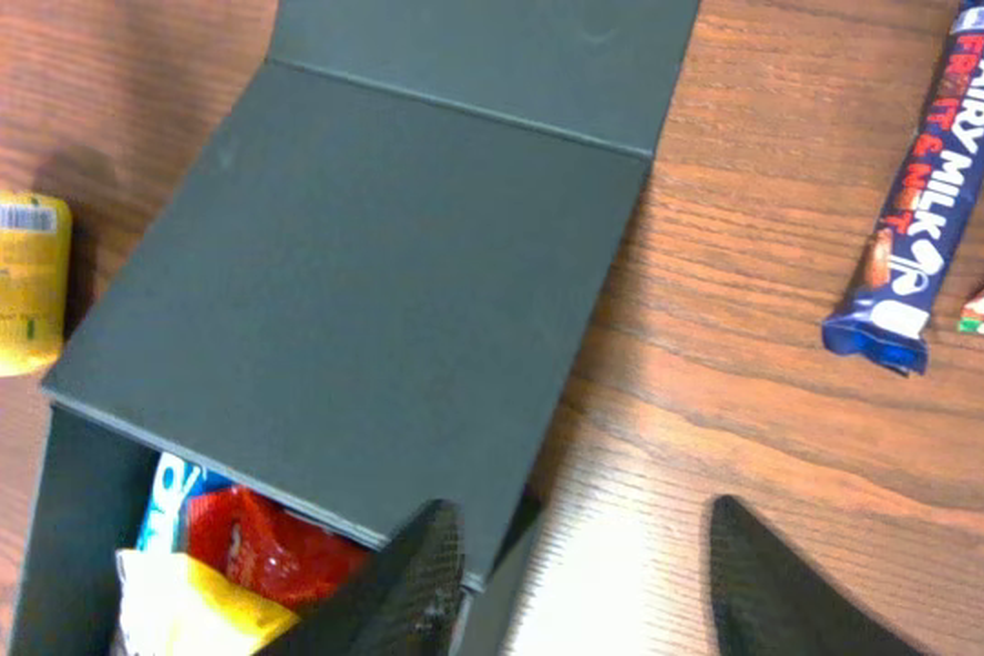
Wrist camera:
Question: How far away along the pointing direction is the yellow packet at (31, 215) from the gripper fingertips, in cm? Just the number.
Answer: 21.7

Question: right shift needed to reach the yellow packet at (31, 215)?
Answer: no

